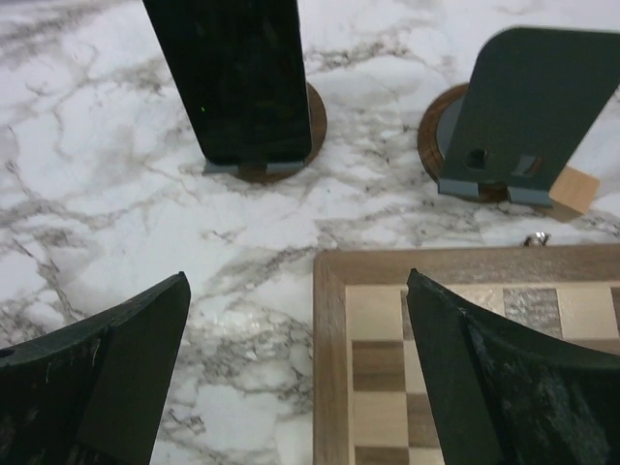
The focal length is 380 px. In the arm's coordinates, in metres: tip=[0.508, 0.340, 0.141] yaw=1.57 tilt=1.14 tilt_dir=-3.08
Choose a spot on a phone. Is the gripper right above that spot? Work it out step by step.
Phone: at (233, 55)
Spot straight below the gripper: (322, 305)
Gap right in the image ≈ -0.035 m
Gap up in the image ≈ 0.121 m
Image right, in the arm's axes = (cos(yaw), sin(yaw)) = (cos(1.57), sin(1.57)) = (0.001, 1.000)
Image up, in the arm's axes = (-sin(yaw), cos(yaw)) = (-1.000, 0.001)
Move = gap right · image right + gap up · image up = -0.035 · (0.001, 1.000) + 0.121 · (-1.000, 0.001) = (-0.121, -0.035) m
Goal = tip + move = (0.508, 0.340) + (-0.121, -0.035) = (0.387, 0.305) m
Length of the move = √((-0.121)² + (-0.035)²) = 0.126 m
Lined up (within 0.02 m)? 0.126 ≥ 0.02, so no
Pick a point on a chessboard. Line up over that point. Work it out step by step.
Chessboard: at (560, 291)
Spot straight below the gripper: (322, 305)
Gap right in the image ≈ 0.143 m
Gap up in the image ≈ 0.005 m
Image right, in the arm's axes = (cos(yaw), sin(yaw)) = (cos(1.57), sin(1.57)) = (0.001, 1.000)
Image up, in the arm's axes = (-sin(yaw), cos(yaw)) = (-1.000, 0.001)
Move = gap right · image right + gap up · image up = 0.143 · (0.001, 1.000) + 0.005 · (-1.000, 0.001) = (-0.005, 0.143) m
Goal = tip + move = (0.508, 0.340) + (-0.005, 0.143) = (0.503, 0.483) m
Length of the move = √((-0.005)² + 0.143²) = 0.143 m
Lined up to begin with (within 0.02 m)? 0.143 ≥ 0.02, so no
